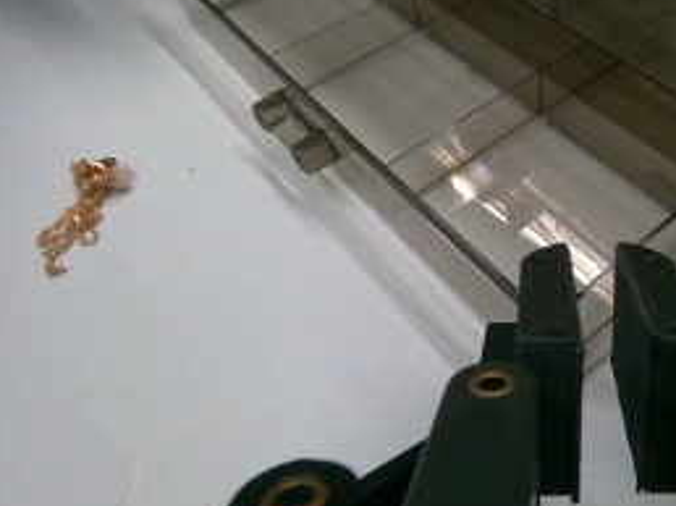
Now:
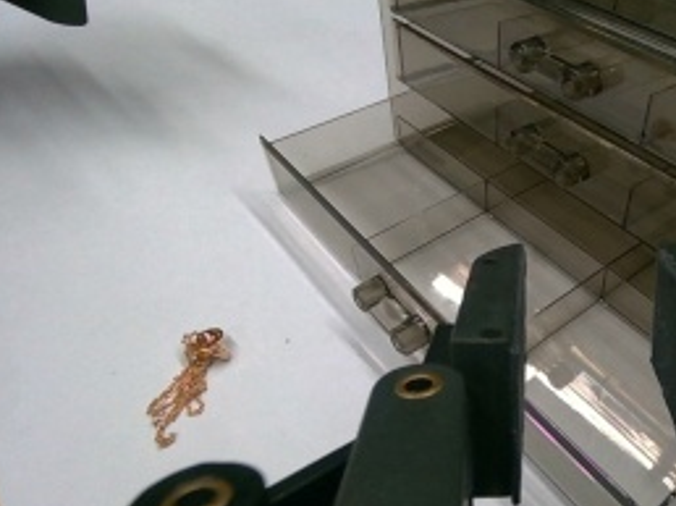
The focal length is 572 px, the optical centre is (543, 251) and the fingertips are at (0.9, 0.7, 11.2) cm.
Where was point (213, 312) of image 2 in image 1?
[109, 141]
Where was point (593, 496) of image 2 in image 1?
[486, 292]
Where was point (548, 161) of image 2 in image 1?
out of view
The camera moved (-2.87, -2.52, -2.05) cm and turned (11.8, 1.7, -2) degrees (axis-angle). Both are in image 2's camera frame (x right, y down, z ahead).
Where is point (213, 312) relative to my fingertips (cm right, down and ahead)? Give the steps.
Match in image 1: (109, 141)
Lens distortion: small
Corrected for the turn = (109, 141) rotated by (-11.8, -1.7, 2) degrees = (93, 244)
Disparity in x = 93 - 213 = -120 px
Pixels from centre = 93 - 543 = -450 px
Depth = (focal length × move right - pixels from centre × move ahead) / disparity = (572 × (-2.87) - (-450) × (-2.05)) / (-120) = (-1641.64 - 922.5) / (-120) = -2564.14 / (-120) = 21.4 cm
Right of the camera = (x - centre x) × depth / focal length = (213 - 543) × 21.4 / 572 = -12.3 cm
Down from the camera = (y - centre y) × depth / focal length = (312 - 251) × 21.4 / 572 = 2.3 cm
Offset = (right, down, depth) - fingertips = (-12.3, 2.3, 21.4) - (0.9, 0.7, 11.2) = (-13.2, 1.6, 10.2) cm
Between the fingers? no
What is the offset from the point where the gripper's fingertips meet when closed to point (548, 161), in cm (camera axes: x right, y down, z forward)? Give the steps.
Match in image 1: out of view, so can't triangulate
Estimated depth ≈ 21.0 cm
Right of the camera = (x - centre x) × depth / focal length = (548 - 543) × 21.0 / 572 = 0.2 cm
Down from the camera = (y - centre y) × depth / focal length = (161 - 251) × 21.0 / 572 = -3.3 cm
Offset = (right, down, depth) - fingertips = (0.2, -3.3, 21.0) - (0.9, 0.7, 11.2) = (-0.7, -4.0, 9.8) cm
Between the fingers? no
